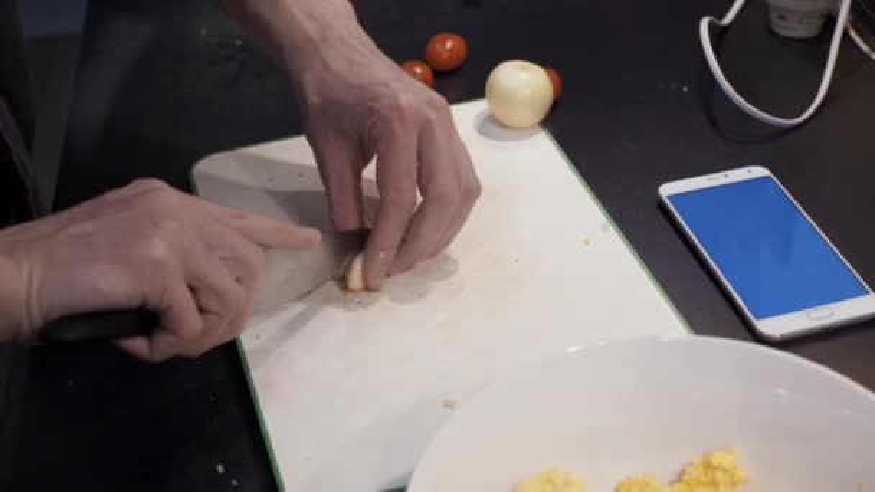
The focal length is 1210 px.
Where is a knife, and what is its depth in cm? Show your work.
Pixel: (268, 291)
Opposite edges: (43, 343), (363, 245)
Size in pixels = sqrt((363 - 43)^2 + (343 - 245)^2) = 335 px
True size ≈ 25.1 cm
Depth = focal length * true size / size in pixels = 1210 * 25.1 / 335 = 90.7 cm
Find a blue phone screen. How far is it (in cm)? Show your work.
Pixel: (766, 248)
Opposite edges: (687, 192), (845, 299)
Size in pixels = sqrt((845 - 687)^2 + (299 - 192)^2) = 191 px
True size ≈ 15.2 cm
Depth = focal length * true size / size in pixels = 1210 * 15.2 / 191 = 96.3 cm
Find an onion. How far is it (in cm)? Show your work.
Pixel: (518, 94)
Opposite edges: (501, 64), (537, 123)
Size in pixels = sqrt((537 - 501)^2 + (123 - 64)^2) = 69 px
True size ≈ 6.0 cm
Depth = focal length * true size / size in pixels = 1210 * 6.0 / 69 = 105.2 cm
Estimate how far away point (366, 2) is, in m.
1.22
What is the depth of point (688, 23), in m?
1.20
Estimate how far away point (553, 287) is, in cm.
94.6
